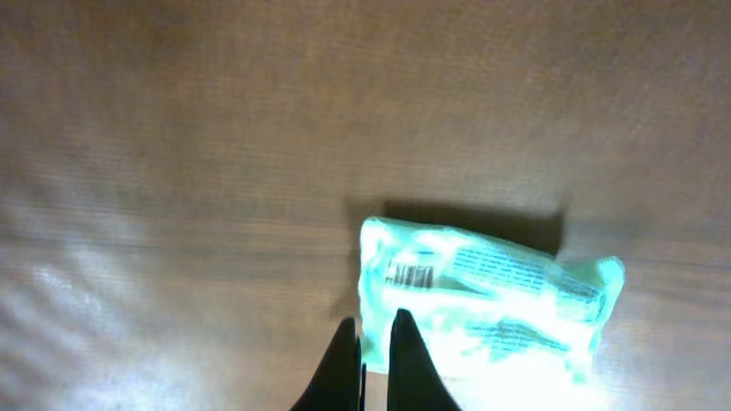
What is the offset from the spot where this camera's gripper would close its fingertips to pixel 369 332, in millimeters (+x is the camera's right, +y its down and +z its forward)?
(2, 29, 87)

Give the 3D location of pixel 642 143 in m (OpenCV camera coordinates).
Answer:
(0.129, -0.029, 0.172)

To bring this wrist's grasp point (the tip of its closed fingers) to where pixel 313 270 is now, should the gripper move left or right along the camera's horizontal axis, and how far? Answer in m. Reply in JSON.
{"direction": "left", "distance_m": 0.027}

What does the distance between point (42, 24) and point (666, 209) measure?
29.3cm

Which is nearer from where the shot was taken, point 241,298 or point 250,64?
point 250,64

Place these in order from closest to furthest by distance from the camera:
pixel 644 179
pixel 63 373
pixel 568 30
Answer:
pixel 568 30
pixel 644 179
pixel 63 373

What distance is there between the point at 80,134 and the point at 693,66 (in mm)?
270

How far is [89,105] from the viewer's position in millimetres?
158

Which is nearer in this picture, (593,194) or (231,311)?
(593,194)

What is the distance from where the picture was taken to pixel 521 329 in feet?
0.572

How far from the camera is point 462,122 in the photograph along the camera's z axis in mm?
166

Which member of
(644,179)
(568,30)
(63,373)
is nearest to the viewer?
(568,30)

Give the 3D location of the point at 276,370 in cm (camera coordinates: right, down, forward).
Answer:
(-5.3, 9.8, 22.0)

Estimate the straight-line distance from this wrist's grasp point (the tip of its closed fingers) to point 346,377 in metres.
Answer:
0.026

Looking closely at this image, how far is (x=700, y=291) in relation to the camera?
20.6 centimetres

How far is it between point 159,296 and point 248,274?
5.1 centimetres

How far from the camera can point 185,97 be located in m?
0.158

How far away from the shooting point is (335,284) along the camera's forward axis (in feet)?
0.647

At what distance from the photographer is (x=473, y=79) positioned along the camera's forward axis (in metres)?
0.159

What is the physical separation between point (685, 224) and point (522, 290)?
10.0 centimetres

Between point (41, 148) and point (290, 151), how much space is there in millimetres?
112

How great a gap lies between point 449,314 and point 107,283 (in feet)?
0.579

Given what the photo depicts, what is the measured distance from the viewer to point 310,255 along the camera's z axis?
190 millimetres

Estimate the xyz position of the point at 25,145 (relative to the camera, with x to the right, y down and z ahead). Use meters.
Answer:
(-0.152, -0.027, 0.164)

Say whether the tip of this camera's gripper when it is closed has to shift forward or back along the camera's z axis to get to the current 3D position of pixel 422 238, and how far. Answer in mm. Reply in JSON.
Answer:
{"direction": "forward", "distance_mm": 79}

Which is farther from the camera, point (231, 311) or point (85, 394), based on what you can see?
point (85, 394)

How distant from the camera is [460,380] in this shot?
22.8 centimetres
